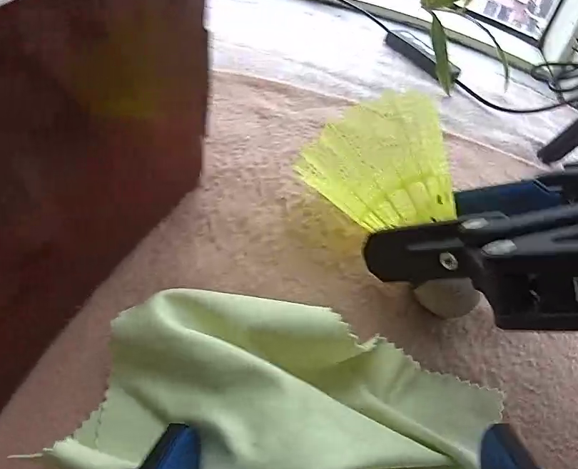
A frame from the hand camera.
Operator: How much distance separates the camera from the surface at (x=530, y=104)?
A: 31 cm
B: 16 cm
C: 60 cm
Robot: A
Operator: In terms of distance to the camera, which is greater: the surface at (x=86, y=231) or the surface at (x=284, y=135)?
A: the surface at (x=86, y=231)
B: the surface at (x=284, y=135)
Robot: B
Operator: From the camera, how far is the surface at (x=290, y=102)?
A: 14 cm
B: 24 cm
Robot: B
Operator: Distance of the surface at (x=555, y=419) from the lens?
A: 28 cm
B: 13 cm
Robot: B
